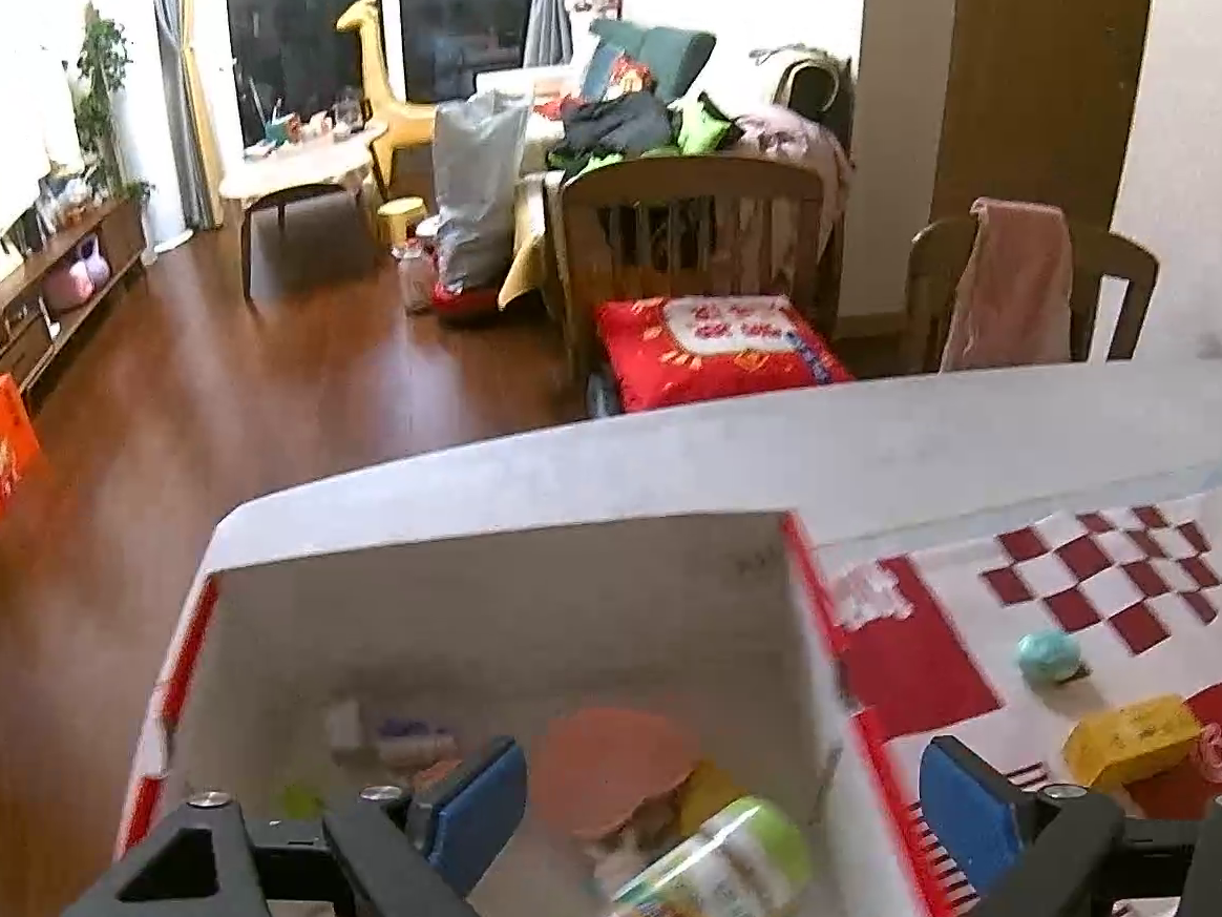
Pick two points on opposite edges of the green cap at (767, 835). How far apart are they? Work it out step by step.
Actual size ≈ 3.9 cm
Endpoints: (724, 808), (809, 862)
Apparent size = sqrt((809 - 724)^2 + (862 - 808)^2) = 101 px
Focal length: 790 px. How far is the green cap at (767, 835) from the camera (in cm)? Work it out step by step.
Depth = focal length * actual size / apparent size = 790 * 3.9 / 101 = 30.5 cm
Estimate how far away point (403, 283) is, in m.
2.45
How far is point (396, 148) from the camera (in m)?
3.65
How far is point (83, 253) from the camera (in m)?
2.45
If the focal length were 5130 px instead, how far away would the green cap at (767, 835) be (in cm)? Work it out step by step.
Depth = focal length * actual size / apparent size = 5130 * 3.9 / 101 = 198.1 cm
